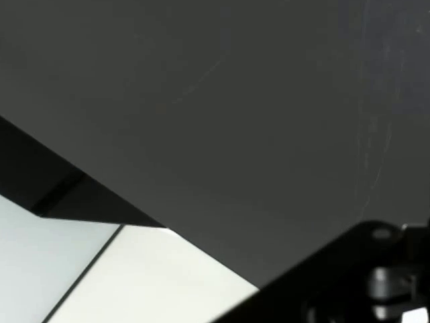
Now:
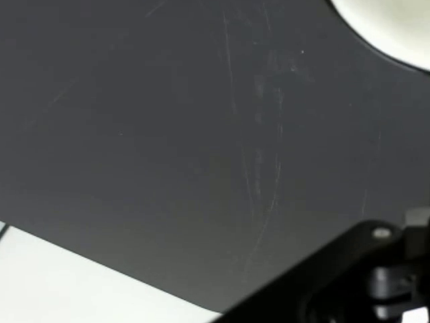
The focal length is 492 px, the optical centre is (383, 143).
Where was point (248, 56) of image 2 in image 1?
[382, 19]
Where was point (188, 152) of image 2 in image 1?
[311, 121]
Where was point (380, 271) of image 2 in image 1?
on the gripper
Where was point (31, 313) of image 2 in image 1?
[125, 315]
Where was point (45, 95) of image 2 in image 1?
[204, 64]
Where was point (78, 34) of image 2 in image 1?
[245, 3]
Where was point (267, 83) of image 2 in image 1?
[393, 46]
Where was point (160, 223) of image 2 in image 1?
[269, 204]
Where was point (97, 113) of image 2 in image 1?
[242, 82]
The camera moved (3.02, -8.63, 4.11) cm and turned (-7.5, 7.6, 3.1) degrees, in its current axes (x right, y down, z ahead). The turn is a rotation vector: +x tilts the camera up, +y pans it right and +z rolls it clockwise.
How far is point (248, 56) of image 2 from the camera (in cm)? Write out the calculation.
In image 1: (382, 19)
Lens distortion: small
Without the rotation = (382, 19) rotated by (7.5, -7.6, -3.1) degrees = (306, -52)
Disparity in y = -52 - 56 = -108 px
Pixels from centre = -52 - 143 = -195 px
Depth = (focal length · move down - pixels from centre · move ahead) / disparity = (492 · (-8.63) - (-195) · 4.11) / (-108) = (-4245.96 - (-801.45)) / (-108) = -3444.51 / (-108) = 31.9 cm
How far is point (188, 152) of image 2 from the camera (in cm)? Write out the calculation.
In image 1: (311, 121)
Lens distortion: small
Without the rotation = (311, 121) rotated by (7.5, -7.6, -3.1) degrees = (238, 60)
Disparity in y = 60 - 152 = -92 px
Pixels from centre = 60 - 143 = -83 px
Depth = (focal length · move down - pixels from centre · move ahead) / disparity = (492 · (-8.63) - (-83) · 4.11) / (-92) = (-4245.96 - (-341.13)) / (-92) = -3904.83 / (-92) = 42.4 cm
